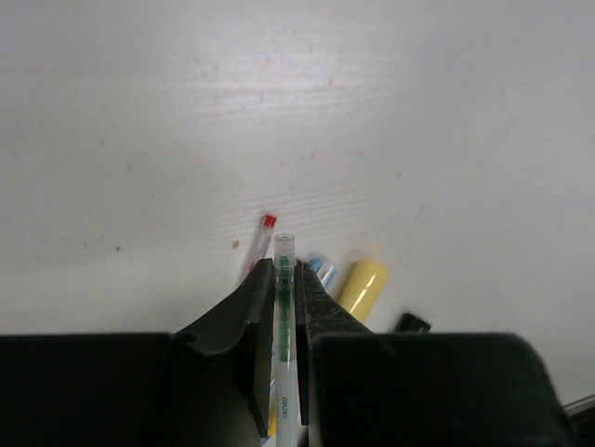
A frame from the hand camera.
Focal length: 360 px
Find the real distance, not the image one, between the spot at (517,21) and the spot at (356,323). Best guess: 32.1 cm.
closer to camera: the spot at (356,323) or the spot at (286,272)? Should be the spot at (356,323).
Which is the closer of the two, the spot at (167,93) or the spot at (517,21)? It's the spot at (167,93).
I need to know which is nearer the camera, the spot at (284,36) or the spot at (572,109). The spot at (284,36) is nearer the lens.
